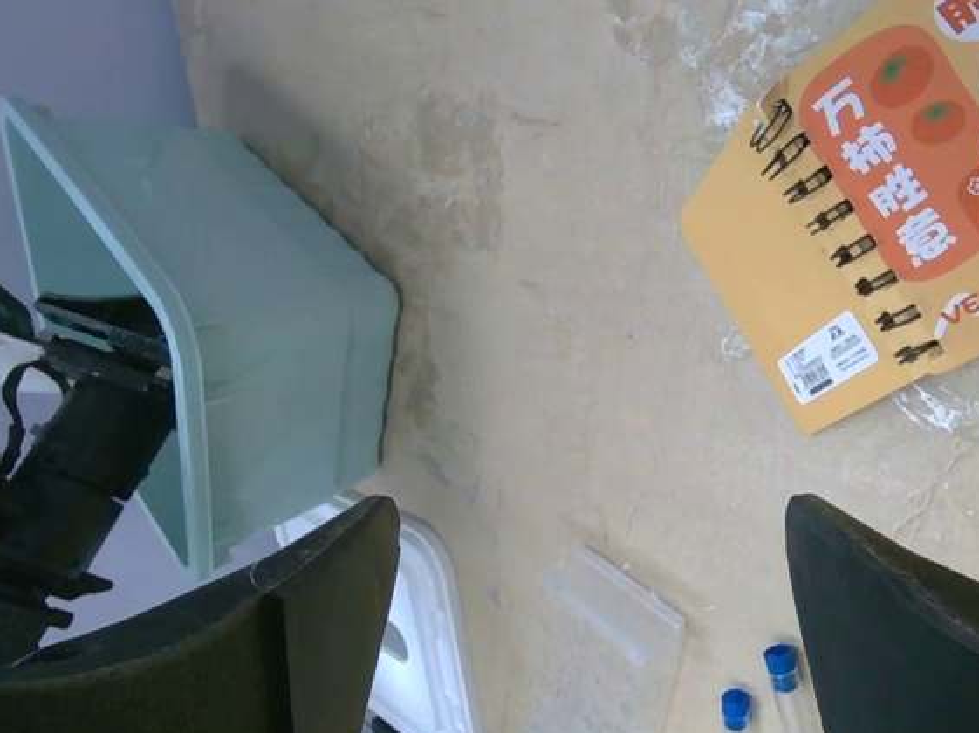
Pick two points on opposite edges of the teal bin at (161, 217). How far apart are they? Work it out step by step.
Actual span ≈ 28.2 cm
Opposite edges: (130, 124), (321, 501)
Span in pixels = √((321 - 130)² + (501 - 124)²) = 423 px
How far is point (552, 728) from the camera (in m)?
0.505
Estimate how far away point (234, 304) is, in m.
0.392
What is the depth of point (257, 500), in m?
0.475
